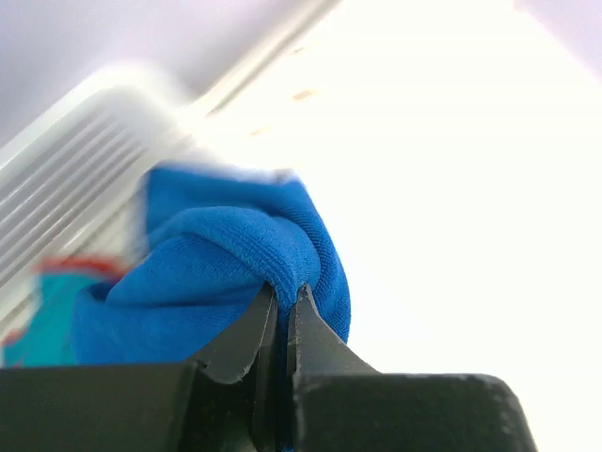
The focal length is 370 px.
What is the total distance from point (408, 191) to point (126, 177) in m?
0.283

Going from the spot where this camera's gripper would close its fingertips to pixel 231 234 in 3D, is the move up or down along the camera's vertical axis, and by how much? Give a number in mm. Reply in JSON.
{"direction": "up", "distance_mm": 23}

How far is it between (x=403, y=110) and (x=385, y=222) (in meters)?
0.125

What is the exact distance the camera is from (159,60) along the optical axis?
1.014ft

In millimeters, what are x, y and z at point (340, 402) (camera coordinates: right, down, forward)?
(3, 15, 31)

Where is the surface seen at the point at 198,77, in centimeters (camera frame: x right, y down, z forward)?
(-10.6, -14.7, 35.5)

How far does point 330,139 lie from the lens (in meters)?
0.383

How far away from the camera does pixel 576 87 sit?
0.429 meters

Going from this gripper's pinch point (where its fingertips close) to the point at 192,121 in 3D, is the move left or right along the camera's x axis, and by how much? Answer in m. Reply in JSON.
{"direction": "left", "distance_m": 0.076}

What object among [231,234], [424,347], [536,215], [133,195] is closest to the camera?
[231,234]

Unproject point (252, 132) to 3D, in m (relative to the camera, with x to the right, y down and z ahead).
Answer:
(-0.056, -0.098, 0.373)

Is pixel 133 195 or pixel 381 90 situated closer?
pixel 133 195

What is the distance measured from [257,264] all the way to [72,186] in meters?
0.257

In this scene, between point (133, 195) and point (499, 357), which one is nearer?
point (133, 195)

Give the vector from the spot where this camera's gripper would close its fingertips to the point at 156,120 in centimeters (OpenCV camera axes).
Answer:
(-11.4, -11.3, 14.9)

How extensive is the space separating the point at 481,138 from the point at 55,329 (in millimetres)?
463

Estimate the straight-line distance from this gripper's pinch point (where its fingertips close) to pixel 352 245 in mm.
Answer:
237

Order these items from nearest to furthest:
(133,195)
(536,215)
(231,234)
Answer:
(231,234)
(133,195)
(536,215)

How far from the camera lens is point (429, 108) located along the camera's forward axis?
0.401 m

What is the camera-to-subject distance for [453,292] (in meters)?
0.390

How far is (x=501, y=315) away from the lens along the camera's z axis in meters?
0.396

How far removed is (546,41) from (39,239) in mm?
575

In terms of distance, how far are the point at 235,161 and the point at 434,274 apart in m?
0.238

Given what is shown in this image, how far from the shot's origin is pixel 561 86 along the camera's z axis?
1.398ft

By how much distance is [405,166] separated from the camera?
15.46 inches

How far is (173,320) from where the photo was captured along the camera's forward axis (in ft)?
0.450
